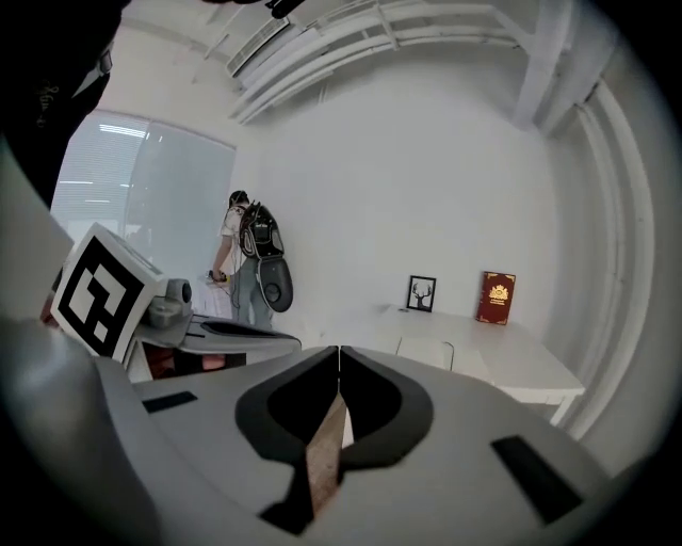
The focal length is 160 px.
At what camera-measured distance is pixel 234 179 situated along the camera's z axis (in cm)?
163.4

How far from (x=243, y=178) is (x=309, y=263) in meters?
1.67

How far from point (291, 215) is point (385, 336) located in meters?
1.28

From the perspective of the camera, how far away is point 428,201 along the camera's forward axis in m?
0.84

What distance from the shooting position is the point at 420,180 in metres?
0.85

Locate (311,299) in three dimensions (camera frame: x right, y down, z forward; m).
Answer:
(-0.250, 0.250, 1.313)

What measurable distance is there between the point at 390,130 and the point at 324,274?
3.868 feet

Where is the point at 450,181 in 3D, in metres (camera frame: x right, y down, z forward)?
(0.631, -0.509, 0.761)

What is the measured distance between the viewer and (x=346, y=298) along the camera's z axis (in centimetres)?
114.8

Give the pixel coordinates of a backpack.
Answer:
(277, 279)

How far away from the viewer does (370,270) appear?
3.448 feet

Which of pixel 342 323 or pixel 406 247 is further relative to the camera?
pixel 342 323

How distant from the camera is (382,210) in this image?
3.241 feet

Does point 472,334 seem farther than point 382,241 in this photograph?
No

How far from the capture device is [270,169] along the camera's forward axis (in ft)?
5.17

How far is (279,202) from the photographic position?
1489 millimetres

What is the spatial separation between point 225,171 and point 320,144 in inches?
49.09

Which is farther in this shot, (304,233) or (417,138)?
(304,233)
